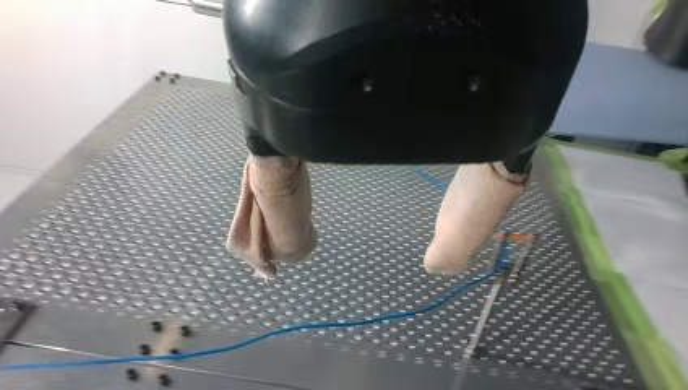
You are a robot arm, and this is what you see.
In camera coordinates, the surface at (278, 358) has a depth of 50 cm.
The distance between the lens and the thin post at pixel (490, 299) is 50 cm.
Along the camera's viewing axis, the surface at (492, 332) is 57 cm out.
